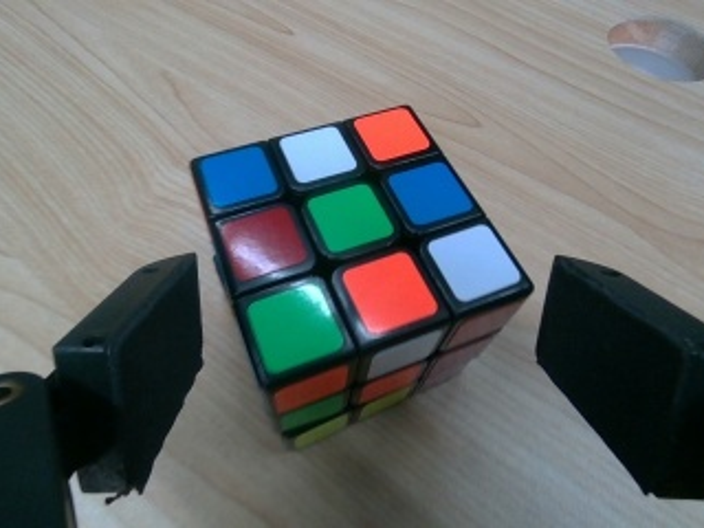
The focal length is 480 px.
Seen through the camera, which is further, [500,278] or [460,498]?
[460,498]

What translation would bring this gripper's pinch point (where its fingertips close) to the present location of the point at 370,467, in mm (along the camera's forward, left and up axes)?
(14, -3, -45)

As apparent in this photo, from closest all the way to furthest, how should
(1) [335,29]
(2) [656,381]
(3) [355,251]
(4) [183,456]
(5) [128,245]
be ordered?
(2) [656,381] < (3) [355,251] < (4) [183,456] < (5) [128,245] < (1) [335,29]

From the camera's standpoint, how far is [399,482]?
0.411 ft

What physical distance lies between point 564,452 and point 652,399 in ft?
0.225

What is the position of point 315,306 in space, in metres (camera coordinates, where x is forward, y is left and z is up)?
(0.088, 0.007, -0.008)

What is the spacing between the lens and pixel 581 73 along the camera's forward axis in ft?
0.719

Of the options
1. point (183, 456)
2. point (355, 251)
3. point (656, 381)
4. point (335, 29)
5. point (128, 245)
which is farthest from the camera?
point (335, 29)

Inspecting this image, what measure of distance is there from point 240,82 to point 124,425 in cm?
17.1

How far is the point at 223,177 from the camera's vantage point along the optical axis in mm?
87

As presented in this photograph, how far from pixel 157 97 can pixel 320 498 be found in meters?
0.166

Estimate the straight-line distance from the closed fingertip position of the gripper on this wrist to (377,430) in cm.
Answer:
4.2

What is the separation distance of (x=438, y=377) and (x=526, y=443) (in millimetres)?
32

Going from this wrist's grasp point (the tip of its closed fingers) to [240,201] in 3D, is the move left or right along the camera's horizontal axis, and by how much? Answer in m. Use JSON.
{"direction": "left", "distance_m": 0.023}

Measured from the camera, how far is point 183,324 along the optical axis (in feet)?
0.285

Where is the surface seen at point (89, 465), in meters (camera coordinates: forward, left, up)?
(0.066, 0.038, -0.029)

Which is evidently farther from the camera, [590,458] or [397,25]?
[397,25]

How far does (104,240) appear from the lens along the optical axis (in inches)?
6.17

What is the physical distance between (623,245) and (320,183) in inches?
4.78

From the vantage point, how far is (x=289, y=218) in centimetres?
9.8

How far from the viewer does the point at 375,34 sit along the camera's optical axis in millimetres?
226

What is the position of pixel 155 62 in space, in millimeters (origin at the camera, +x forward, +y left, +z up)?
(206, 87, 89)

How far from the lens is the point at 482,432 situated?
13.4 centimetres

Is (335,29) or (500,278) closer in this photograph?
(500,278)

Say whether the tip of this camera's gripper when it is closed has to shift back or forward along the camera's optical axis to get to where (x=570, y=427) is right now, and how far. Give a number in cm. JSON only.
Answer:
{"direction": "forward", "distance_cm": 2.4}

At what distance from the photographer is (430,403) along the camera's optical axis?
0.137m

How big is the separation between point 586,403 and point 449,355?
30 mm
